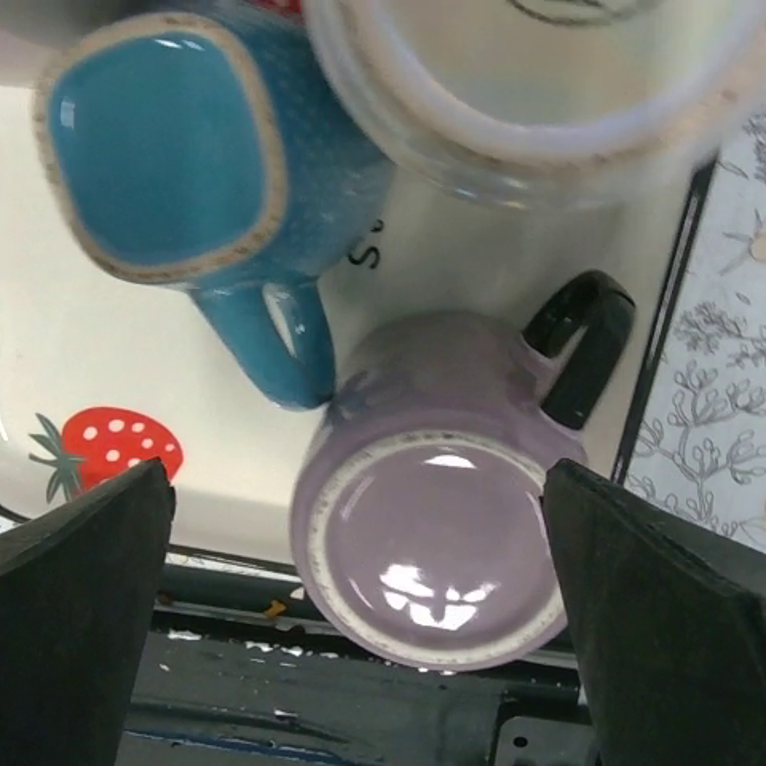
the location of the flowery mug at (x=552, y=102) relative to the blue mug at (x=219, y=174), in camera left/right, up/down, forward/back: 60 millimeters right, 4 millimeters up and 25 millimeters back
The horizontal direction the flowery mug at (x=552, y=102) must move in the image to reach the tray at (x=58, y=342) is left.
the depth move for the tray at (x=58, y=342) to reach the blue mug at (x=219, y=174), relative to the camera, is closer
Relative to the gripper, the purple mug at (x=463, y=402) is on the right.
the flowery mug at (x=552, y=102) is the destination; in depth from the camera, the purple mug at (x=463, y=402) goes closer
